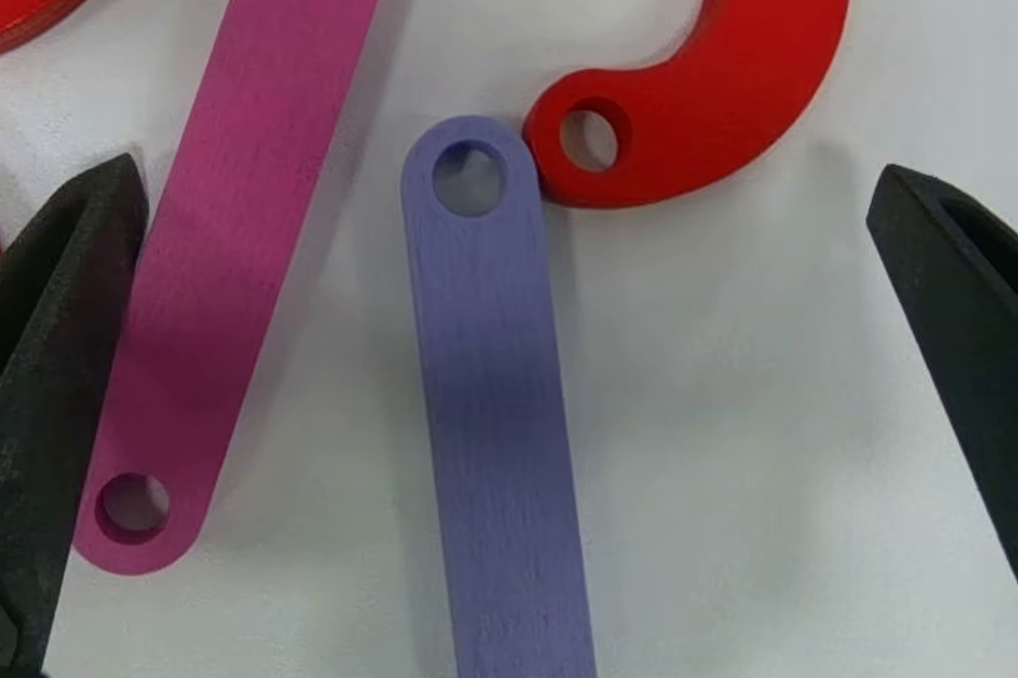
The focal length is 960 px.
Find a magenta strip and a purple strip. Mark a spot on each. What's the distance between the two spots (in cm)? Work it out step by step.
Magenta strip: at (274, 83), depth ≈ 12.0 cm
Purple strip: at (494, 423), depth ≈ 12.4 cm
Gap in the image plane ≈ 5.2 cm
Depth gap = 12.4 − 12.0 = 0.4 cm
Straight-line distance = √(gap in the image plane² + depth gap²) = √(5.2² + 0.4²) = 5.2 cm
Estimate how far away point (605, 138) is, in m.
0.133
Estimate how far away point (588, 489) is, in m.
0.132
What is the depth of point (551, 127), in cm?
12.6
